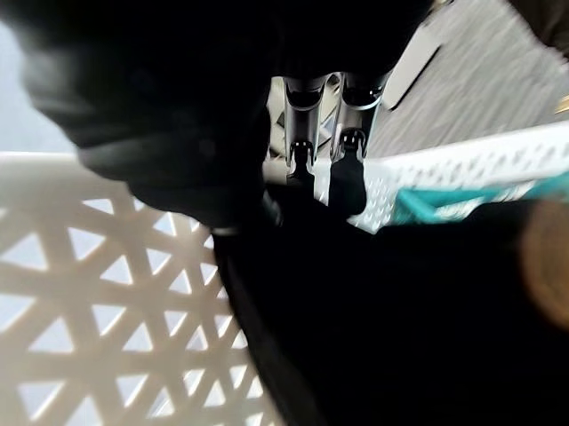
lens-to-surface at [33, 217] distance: 6.9 cm.
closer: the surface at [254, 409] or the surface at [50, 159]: The surface at [50, 159].
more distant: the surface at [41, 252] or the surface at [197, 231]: The surface at [197, 231].
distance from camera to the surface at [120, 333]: 8.4 cm.
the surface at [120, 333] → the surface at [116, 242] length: 2.7 cm.
